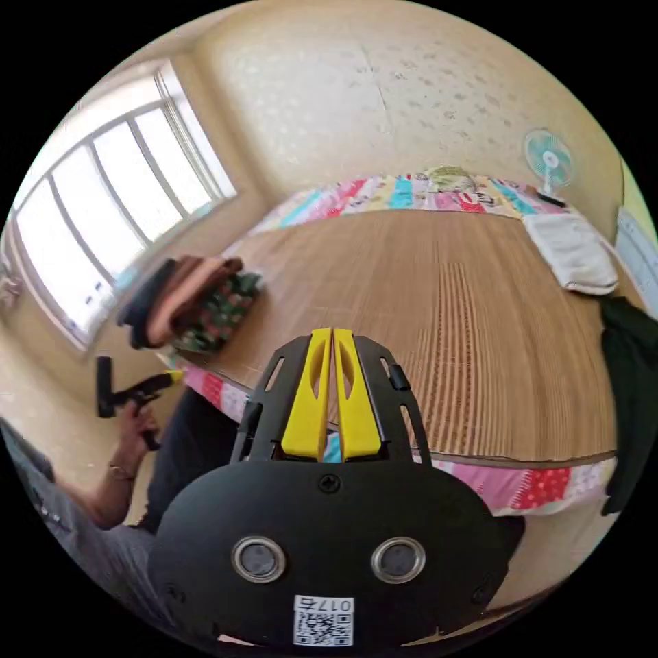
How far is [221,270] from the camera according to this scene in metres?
0.445

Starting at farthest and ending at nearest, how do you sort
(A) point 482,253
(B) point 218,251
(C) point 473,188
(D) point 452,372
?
(B) point 218,251
(C) point 473,188
(A) point 482,253
(D) point 452,372

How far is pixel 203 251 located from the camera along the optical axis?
4.157ft

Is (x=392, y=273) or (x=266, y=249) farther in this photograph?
(x=266, y=249)

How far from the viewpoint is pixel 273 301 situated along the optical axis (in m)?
0.503

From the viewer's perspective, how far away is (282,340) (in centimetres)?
40.4

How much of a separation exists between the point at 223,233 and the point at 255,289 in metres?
1.248

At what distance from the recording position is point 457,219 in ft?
1.648

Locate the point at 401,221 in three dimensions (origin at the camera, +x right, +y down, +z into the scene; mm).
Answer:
(258, -391, 573)

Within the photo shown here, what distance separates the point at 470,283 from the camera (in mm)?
330

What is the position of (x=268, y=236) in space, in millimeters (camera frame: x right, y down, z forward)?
(-296, -498, 882)

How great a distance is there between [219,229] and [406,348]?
66.66 inches

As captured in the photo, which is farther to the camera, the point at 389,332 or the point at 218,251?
the point at 218,251

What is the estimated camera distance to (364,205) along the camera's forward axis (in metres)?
0.764

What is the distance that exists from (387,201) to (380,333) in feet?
2.443

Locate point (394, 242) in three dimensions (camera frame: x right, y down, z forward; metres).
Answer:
(0.194, -0.264, 0.499)

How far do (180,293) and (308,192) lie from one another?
4.446 feet

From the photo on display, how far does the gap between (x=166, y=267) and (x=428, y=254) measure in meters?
0.818

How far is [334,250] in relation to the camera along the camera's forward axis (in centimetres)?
56.5

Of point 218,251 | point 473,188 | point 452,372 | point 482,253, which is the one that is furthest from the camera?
point 218,251

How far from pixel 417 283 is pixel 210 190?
1957 mm

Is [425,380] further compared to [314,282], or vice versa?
[314,282]

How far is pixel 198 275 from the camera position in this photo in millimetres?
454
